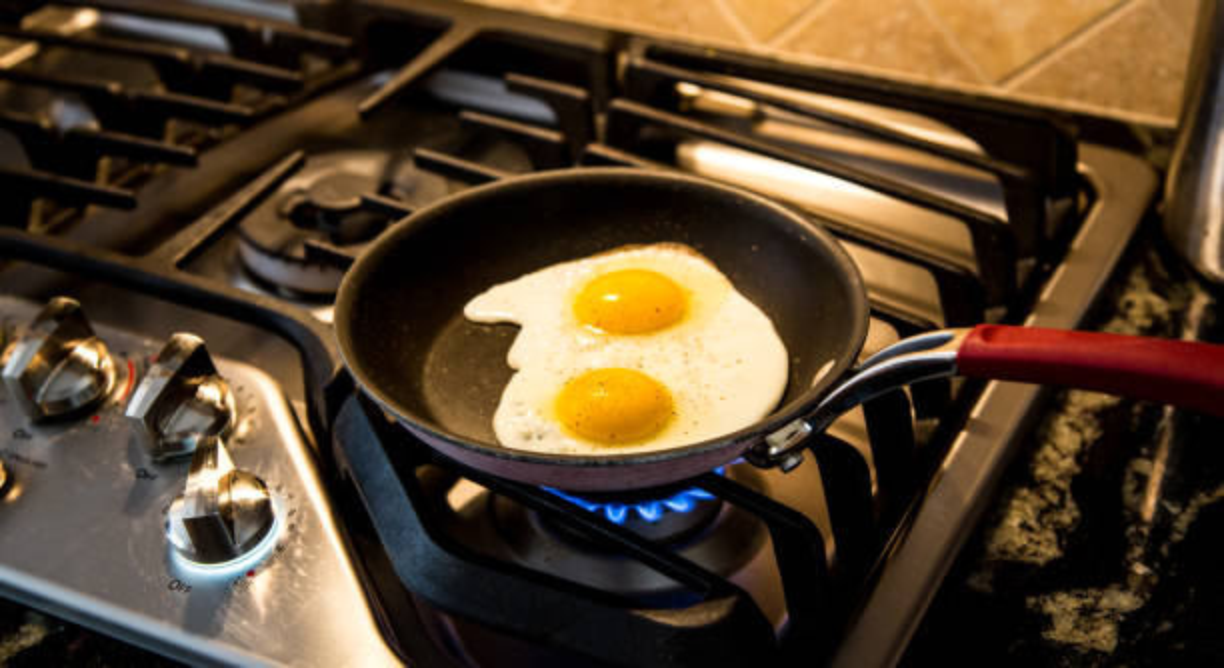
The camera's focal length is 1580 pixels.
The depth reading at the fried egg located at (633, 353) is 63.9 centimetres.
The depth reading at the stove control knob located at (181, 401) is 60.7 centimetres.
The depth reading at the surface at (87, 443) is 61.9 centimetres.
